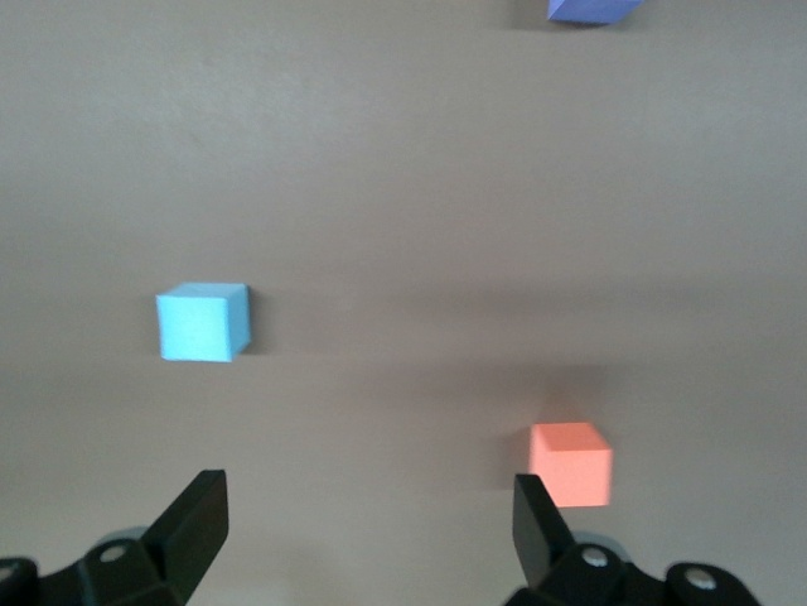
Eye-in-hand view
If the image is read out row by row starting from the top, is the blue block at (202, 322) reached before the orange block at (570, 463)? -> yes
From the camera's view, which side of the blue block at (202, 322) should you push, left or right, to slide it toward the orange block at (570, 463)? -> left
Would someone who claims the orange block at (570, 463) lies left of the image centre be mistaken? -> yes
